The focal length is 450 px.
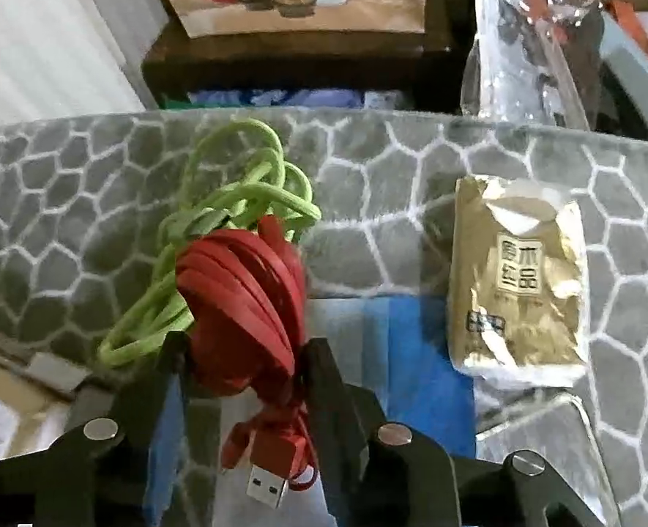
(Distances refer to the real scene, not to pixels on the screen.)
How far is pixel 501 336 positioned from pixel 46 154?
10.97 inches

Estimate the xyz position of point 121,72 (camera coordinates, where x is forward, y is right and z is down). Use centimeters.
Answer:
(48.9, -25.0, -24.0)

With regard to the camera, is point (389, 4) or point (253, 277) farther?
point (389, 4)

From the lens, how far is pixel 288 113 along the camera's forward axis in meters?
0.226

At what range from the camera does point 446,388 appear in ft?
0.525

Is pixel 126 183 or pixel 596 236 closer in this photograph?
pixel 596 236

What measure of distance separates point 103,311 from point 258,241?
4.80 inches

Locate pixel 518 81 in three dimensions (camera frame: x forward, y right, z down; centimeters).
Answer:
(41.5, 21.1, -18.2)

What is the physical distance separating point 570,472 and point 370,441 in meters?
0.118

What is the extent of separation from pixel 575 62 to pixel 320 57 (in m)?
0.314

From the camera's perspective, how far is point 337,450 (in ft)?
0.263

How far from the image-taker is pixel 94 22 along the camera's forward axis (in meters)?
0.424

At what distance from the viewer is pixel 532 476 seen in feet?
0.234

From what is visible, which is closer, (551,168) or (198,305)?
(198,305)

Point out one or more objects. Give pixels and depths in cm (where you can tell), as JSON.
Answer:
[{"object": "green cable", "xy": [228, 212]}, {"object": "red coiled USB cable", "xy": [250, 307]}, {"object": "small gold packet", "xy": [518, 285], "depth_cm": 15.4}]

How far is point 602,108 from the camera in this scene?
1.291 ft

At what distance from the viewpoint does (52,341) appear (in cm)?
19.4

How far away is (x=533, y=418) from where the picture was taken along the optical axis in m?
0.155
